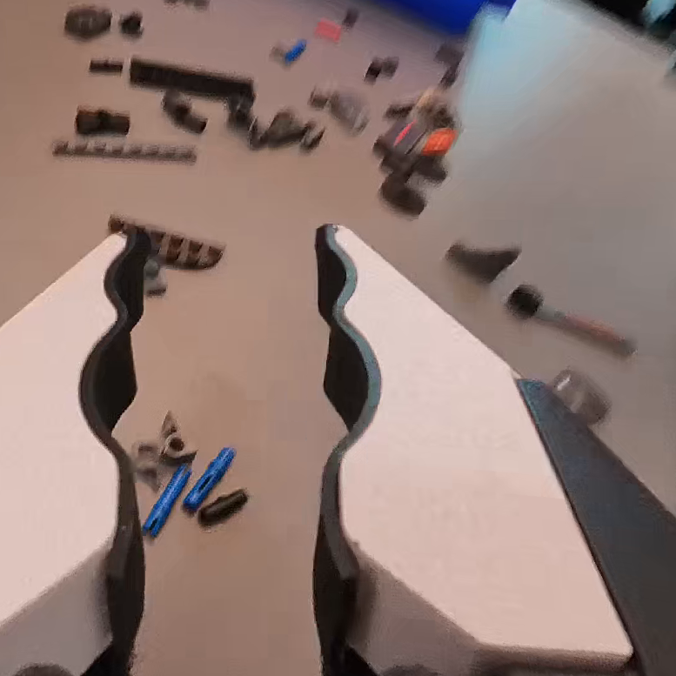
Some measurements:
**Which object has the greater depth, the black pin @ (x=223, y=508) or pixel (x=444, y=224)?**
pixel (x=444, y=224)

**Which of the dark wedge plate @ (x=180, y=252) and pixel (x=513, y=499) is the camera farther from?**
dark wedge plate @ (x=180, y=252)

**Which one is farther, camera-wise: pixel (x=150, y=620) or pixel (x=405, y=543)?**
pixel (x=150, y=620)

**camera to pixel (x=523, y=533) distance pls
(in centimeters) Number only.**
7.7

